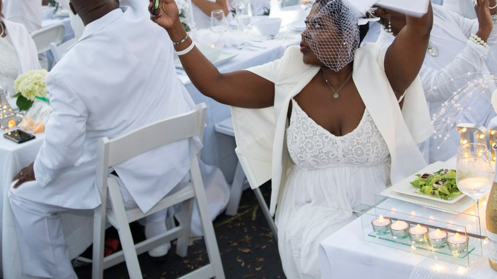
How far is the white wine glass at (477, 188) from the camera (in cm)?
223.8
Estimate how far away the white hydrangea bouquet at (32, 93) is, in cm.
407.6
